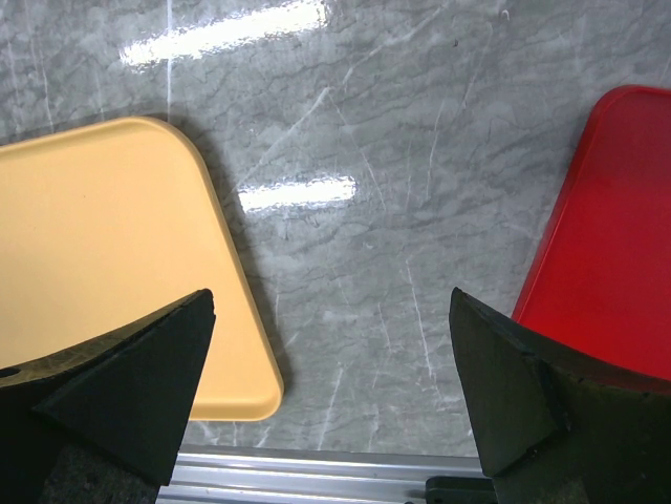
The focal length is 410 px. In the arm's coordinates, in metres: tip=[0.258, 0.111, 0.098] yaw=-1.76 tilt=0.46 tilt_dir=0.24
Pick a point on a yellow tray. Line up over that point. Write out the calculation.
Yellow tray: at (112, 226)
Spot straight below the gripper: (368, 212)
Gap right in the image ≈ -0.162 m
Gap up in the image ≈ -0.019 m
Image right, in the arm's axes = (cos(yaw), sin(yaw)) = (cos(-1.76), sin(-1.76)) = (-0.188, -0.982)
Image up, in the arm's axes = (-sin(yaw), cos(yaw)) = (0.982, -0.188)
Move = gap right × image right + gap up × image up = -0.162 × (-0.188, -0.982) + (-0.019) × (0.982, -0.188) = (0.012, 0.163) m
Target = tip + move = (0.258, 0.111) + (0.012, 0.163) = (0.270, 0.274) m
Length of the move = √(0.012² + 0.163²) = 0.163 m
Lined up before moving (within 0.02 m)? 0.163 ≥ 0.02, so no
